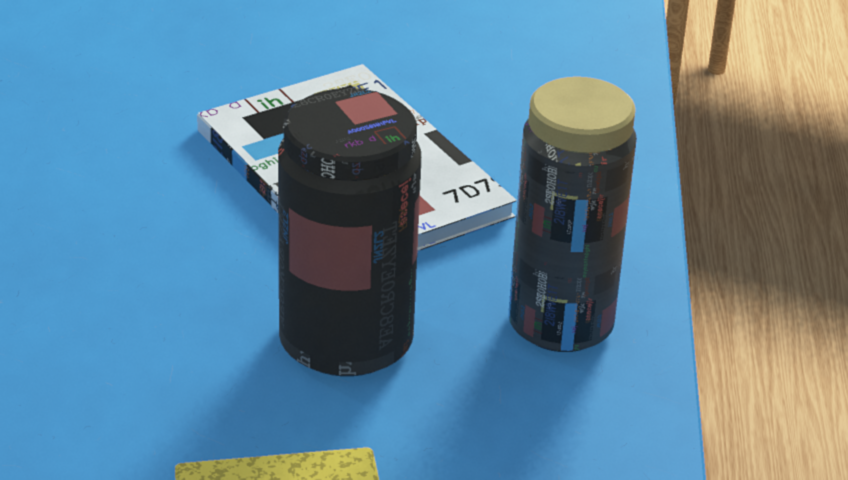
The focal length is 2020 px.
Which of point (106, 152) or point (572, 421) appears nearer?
point (572, 421)

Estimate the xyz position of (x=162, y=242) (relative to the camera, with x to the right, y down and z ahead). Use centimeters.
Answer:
(-15.7, 0.2, 121.5)

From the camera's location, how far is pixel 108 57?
1384 millimetres

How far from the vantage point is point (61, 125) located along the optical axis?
131.4 centimetres

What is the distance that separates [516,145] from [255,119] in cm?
17.0

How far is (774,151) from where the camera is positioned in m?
2.999

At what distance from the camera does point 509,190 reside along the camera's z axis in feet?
4.179

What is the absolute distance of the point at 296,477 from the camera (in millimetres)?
998

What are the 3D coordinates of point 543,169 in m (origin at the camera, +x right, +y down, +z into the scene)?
(0.064, -0.037, 1.074)

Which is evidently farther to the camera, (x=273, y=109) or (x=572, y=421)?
(x=273, y=109)

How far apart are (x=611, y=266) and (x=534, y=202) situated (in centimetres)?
6.1

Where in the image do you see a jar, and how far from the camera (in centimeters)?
(348, 231), 105.5 centimeters

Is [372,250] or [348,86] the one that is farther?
[348,86]

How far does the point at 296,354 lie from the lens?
1119mm

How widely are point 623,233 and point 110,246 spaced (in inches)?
12.35

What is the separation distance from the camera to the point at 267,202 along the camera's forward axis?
125.3 centimetres

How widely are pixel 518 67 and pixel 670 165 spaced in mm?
149

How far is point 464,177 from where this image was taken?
126.0 cm
